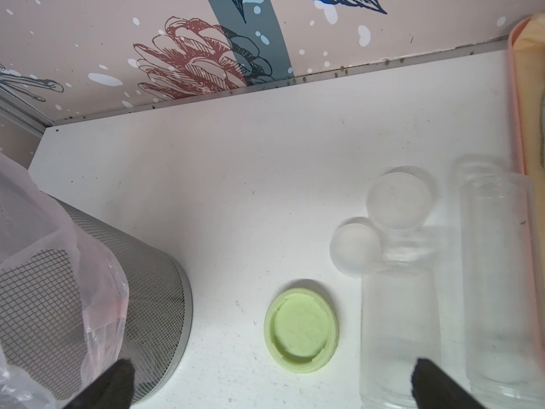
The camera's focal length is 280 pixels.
### Is the gripper's horizontal pixel coordinate larger or smaller than the tall tube jar at <503, 277>'s, when x is measured from the left edge of the camera image?
[A] smaller
[B] larger
A

### If the camera rolled a half turn around its lens axis, which side of the image would the tall tube jar at <503, 277> be on, left or right?
[A] right
[B] left
B

### Assuming x increases rightward, does the pink tray at <521, 137> have a larger x-coordinate than the image's centre pixel?
[A] yes
[B] no
A

### Splitting the photo down the middle, which half would be safe to throw away if the part of the pink tray at <521, 137> is needed, left or right?
[A] left
[B] right
A

